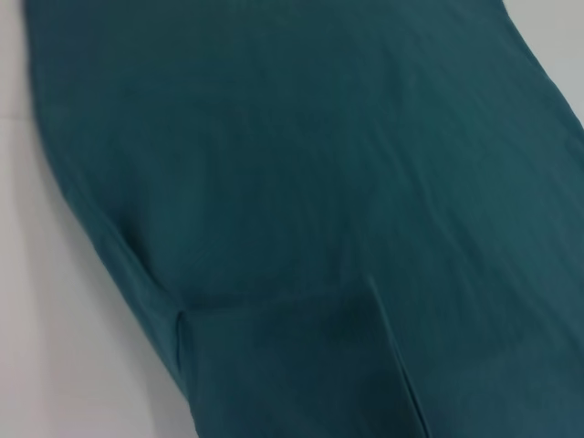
the shirt near [301, 164] depth value	14.1 in
the spot at pixel [349, 109] range from camera	16.2 in
range the shirt near [301, 164] to the spot at pixel [214, 199]	2.8 in
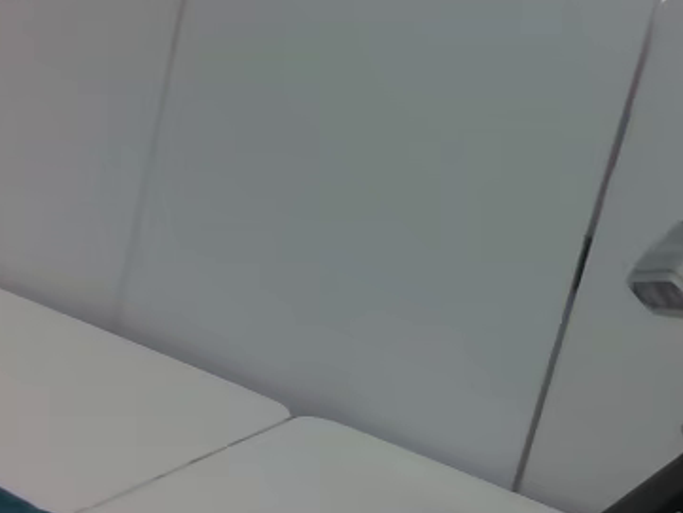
the spot at pixel [549, 271] depth value	34.0 in
the spot at pixel [543, 141] range from camera	33.7 in
range the spot at pixel [354, 413] to the spot at pixel [279, 16]	12.9 in
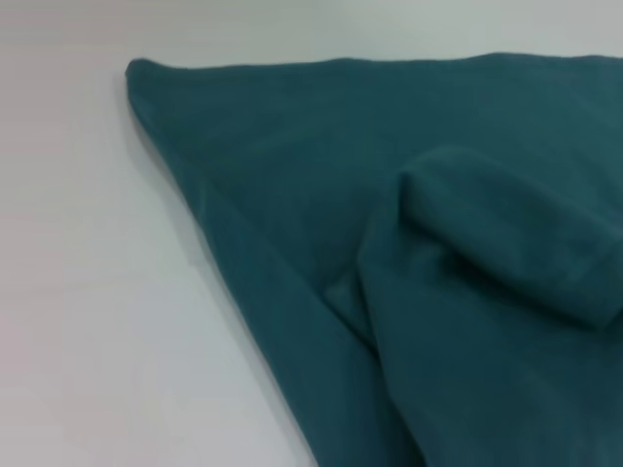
the spot at pixel [244, 295] depth value	11.2 in
the spot at pixel [34, 155] range from camera	14.3 in
range the spot at pixel [244, 295] to the rolled sleeve near [506, 244]	5.5 in
